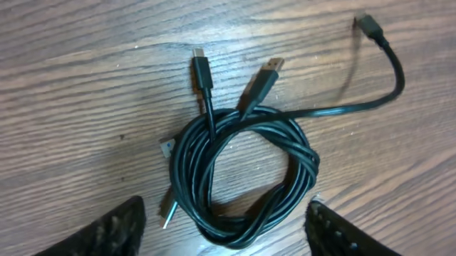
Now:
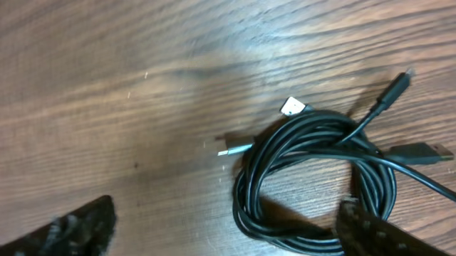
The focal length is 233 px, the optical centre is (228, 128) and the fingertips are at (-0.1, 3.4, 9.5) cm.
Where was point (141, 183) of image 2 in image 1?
[126, 155]
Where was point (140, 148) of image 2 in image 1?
[127, 118]
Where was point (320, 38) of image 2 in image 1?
[289, 23]
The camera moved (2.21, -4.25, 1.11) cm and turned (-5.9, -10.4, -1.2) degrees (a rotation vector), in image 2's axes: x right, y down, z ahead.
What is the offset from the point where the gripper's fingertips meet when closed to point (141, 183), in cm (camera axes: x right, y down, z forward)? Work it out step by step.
Match in image 1: (126, 155)
Lens distortion: small
With the camera's turn undone = (126, 155) rotated by (5.9, 10.4, 1.2) degrees = (173, 128)
Disparity in y = 128 - 183 = -55 px
Pixels from centre = 128 - 128 = 0 px
Depth = (focal length * move down - pixels from centre * move ahead) / disparity = (233 * (-4.25) - 0 * 1.11) / (-55) = (-990.25 - 0) / (-55) = -990.25 / (-55) = 18.0 cm
Right of the camera = (x - centre x) * depth / focal length = (141 - 228) * 18.0 / 233 = -6.7 cm
Down from the camera = (y - centre y) * depth / focal length = (183 - 128) * 18.0 / 233 = 4.2 cm
From the fingertips = (right, down, depth) - fingertips = (-6.7, 4.2, 18.0) - (-0.1, 3.4, 9.5) = (-6.6, 0.8, 8.5) cm
Between the fingers? no
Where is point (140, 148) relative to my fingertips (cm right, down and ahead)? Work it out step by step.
Match in image 1: (127, 118)
Lens distortion: small
With the camera's turn undone = (127, 118) rotated by (5.9, 10.4, 1.2) degrees = (174, 93)
Disparity in y = 93 - 148 = -55 px
Pixels from centre = 93 - 128 = -35 px
Depth = (focal length * move down - pixels from centre * move ahead) / disparity = (233 * (-4.25) - (-35) * 1.11) / (-55) = (-990.25 - (-38.85)) / (-55) = -951.4 / (-55) = 17.3 cm
Right of the camera = (x - centre x) * depth / focal length = (140 - 228) * 17.3 / 233 = -6.5 cm
Down from the camera = (y - centre y) * depth / focal length = (148 - 128) * 17.3 / 233 = 1.5 cm
From the fingertips = (right, down, depth) - fingertips = (-6.5, 1.5, 17.3) - (-0.1, 3.4, 9.5) = (-6.4, -1.9, 7.8) cm
Between the fingers? no
